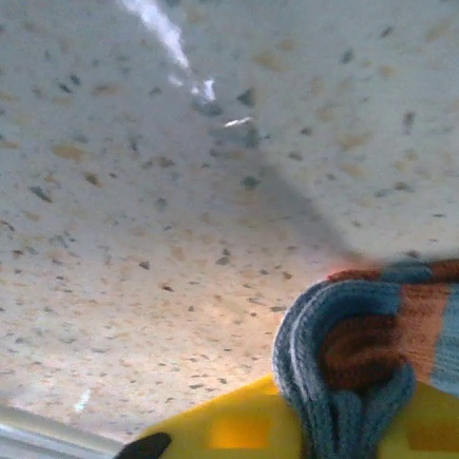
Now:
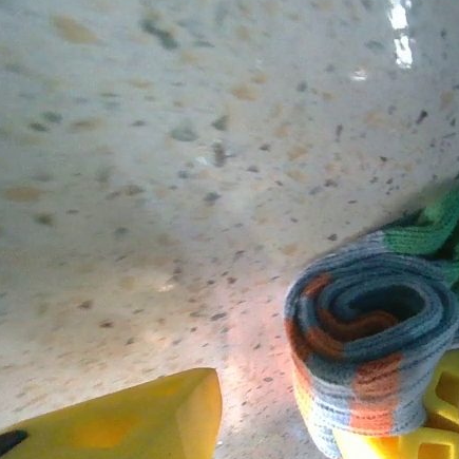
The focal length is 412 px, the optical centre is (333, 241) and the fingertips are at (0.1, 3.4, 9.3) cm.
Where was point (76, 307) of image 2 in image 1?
[136, 265]
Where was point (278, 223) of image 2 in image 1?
[335, 223]
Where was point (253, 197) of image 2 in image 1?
[300, 189]
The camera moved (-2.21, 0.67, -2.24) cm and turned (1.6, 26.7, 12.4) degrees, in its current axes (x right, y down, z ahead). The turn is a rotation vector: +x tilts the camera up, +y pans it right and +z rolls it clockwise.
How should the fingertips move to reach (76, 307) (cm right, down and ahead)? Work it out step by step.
In image 1: (136, 265)
Lens distortion: small
Without the rotation = (136, 265) rotated by (-1.6, -26.7, -12.4) degrees = (-180, 380)
Shift in x = -180 − 76 = -256 px
Pixels from centre = -180 − 333 = -513 px
Depth = (focal length × move right − pixels from centre × move ahead) ÷ shift = (412 × (-2.21) − (-513) × (-2.24)) ÷ (-256) = (-910.52 − 1149.12) ÷ (-256) = -2059.64 ÷ (-256) = 8.0 cm
Right of the camera = (x − centre x) × depth ÷ focal length = (76 − 333) × 8.0 ÷ 412 = -5.0 cm
Down from the camera = (y − centre y) × depth ÷ focal length = (307 − 241) × 8.0 ÷ 412 = 1.3 cm
From the fingertips = (right, down, depth) − fingertips = (-5.0, 1.3, 8.0) − (0.1, 3.4, 9.3) = (-5.1, -2.1, -1.3) cm
Is that point where the fingertips would close? no
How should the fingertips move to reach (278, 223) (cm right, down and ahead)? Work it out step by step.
In image 1: (335, 223)
Lens distortion: small
Without the rotation = (335, 223) rotated by (-1.6, -26.7, -12.4) degrees = (127, 256)
Shift in x = 127 − 278 = -151 px
Pixels from centre = 127 − 333 = -206 px
Depth = (focal length × move right − pixels from centre × move ahead) ÷ shift = (412 × (-2.21) − (-206) × (-2.24)) ÷ (-151) = (-910.52 − 461.44) ÷ (-151) = -1371.96 ÷ (-151) = 9.1 cm
Right of the camera = (x − centre x) × depth ÷ focal length = (278 − 333) × 9.1 ÷ 412 = -1.2 cm
Down from the camera = (y − centre y) × depth ÷ focal length = (223 − 241) × 9.1 ÷ 412 = -0.4 cm
From the fingertips = (right, down, depth) − fingertips = (-1.2, -0.4, 9.1) − (0.1, 3.4, 9.3) = (-1.3, -3.8, -0.2) cm
Is that point where the fingertips would close? no
